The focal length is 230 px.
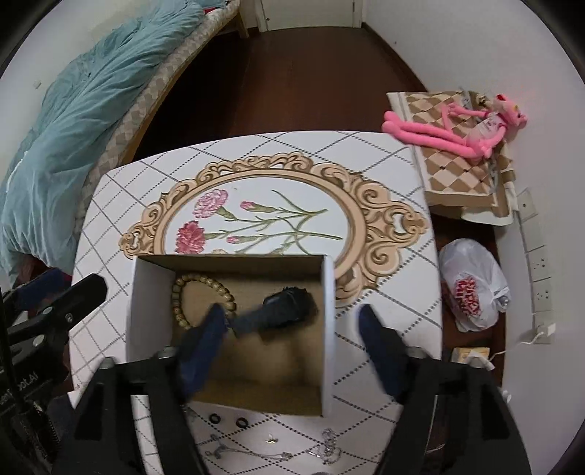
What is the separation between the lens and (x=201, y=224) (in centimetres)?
25.9

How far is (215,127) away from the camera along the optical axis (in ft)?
3.06

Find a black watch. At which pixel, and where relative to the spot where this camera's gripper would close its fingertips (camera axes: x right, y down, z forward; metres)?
[289, 304], offset (-0.003, 0.008, 0.045)

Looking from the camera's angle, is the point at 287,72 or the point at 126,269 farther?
the point at 287,72

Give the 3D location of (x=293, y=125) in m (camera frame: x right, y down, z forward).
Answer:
(0.009, -0.538, 0.882)

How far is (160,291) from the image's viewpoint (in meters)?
0.21

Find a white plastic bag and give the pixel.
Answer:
(472,288)

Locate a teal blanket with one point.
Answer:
(73, 128)

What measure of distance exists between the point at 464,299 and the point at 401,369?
1.803 ft

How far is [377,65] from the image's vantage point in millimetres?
1002

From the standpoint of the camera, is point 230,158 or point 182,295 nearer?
point 182,295

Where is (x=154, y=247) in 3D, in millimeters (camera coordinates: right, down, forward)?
(-180, -1, 259)

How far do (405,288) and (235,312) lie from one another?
7.00 inches

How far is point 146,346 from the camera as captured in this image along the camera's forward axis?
177mm

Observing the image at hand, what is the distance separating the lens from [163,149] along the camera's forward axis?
36.91 inches

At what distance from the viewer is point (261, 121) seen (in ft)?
2.98

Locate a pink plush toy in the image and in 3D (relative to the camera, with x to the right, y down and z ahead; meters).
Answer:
[457, 128], at (0.554, -0.399, 0.516)

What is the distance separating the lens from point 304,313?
18.6 centimetres

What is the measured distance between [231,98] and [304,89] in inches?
15.49

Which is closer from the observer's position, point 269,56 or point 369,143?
point 369,143

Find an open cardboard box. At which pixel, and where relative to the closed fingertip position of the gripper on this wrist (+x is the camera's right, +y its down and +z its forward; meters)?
(327, 292), offset (0.024, -0.007, 0.021)

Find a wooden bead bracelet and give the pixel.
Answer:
(204,288)

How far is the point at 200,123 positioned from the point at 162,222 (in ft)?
3.16
